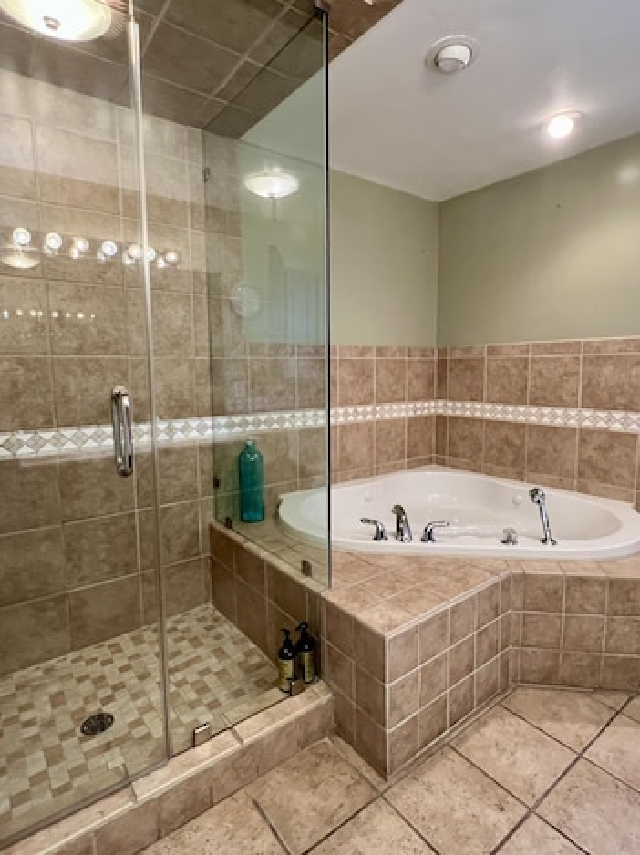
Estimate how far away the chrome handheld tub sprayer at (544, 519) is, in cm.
216.1
